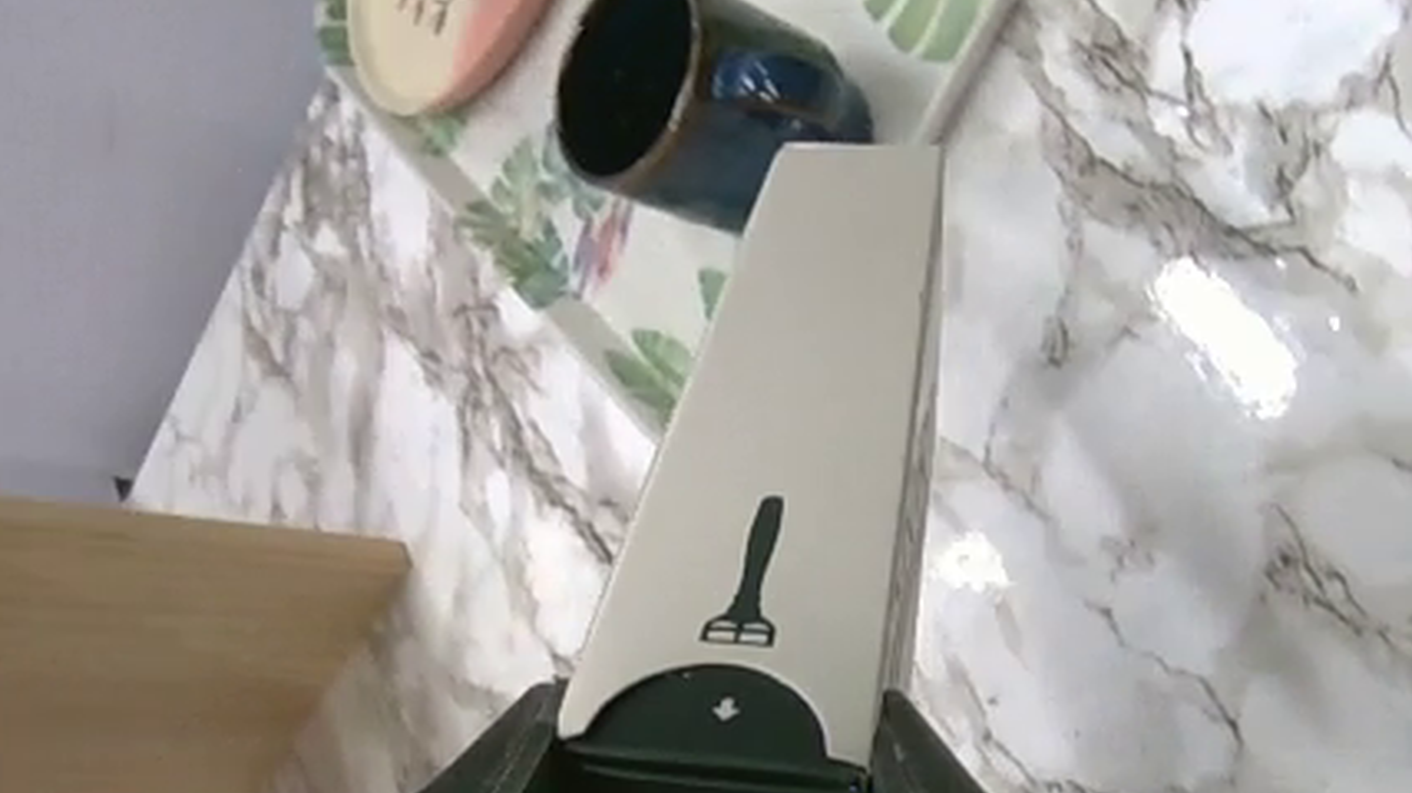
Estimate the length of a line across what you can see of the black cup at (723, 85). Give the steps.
Actual span ~ 6.1 cm
Opposite edges: (662, 208), (761, 10)
Apparent span = sqrt((761 - 662)**2 + (208 - 10)**2) = 221 px
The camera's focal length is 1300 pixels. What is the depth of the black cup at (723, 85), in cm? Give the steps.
Depth = focal length * actual span / apparent span = 1300 * 6.1 / 221 = 35.9 cm
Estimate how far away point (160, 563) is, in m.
0.526
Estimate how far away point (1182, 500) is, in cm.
32.2
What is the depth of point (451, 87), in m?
0.567
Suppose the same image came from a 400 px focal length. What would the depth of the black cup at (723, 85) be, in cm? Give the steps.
Depth = focal length * actual span / apparent span = 400 * 6.1 / 221 = 11.0 cm
